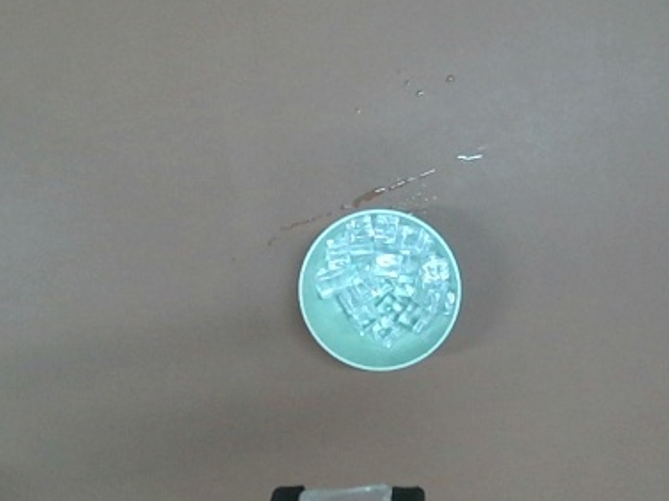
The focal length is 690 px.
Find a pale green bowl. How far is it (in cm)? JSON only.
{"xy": [327, 324], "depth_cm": 58.8}
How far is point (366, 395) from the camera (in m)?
0.63
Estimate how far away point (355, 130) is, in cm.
60.5
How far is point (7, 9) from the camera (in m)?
0.60
